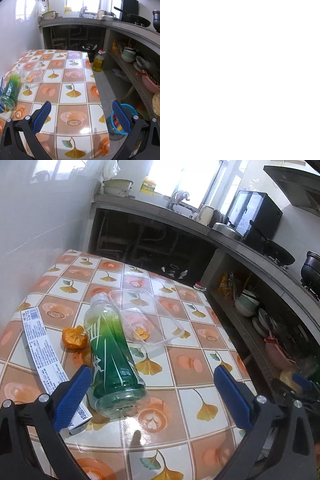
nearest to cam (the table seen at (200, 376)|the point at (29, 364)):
the point at (29, 364)
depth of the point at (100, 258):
54.6 cm
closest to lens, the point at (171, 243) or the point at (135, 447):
the point at (135, 447)
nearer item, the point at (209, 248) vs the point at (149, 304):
the point at (149, 304)
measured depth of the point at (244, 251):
74.1 cm
